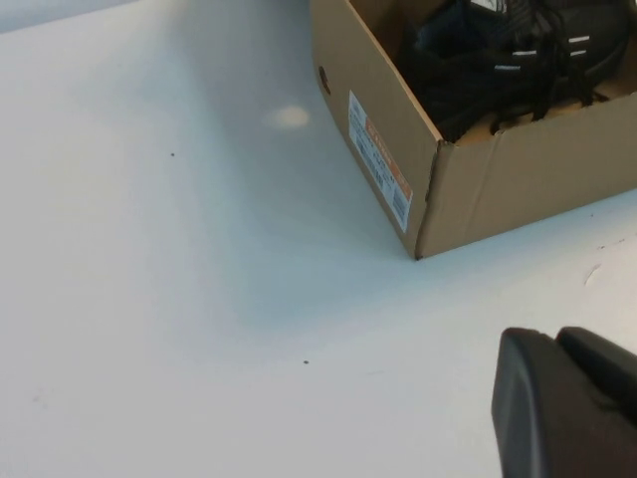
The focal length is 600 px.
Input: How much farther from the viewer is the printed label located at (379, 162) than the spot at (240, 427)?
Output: 6.5 centimeters
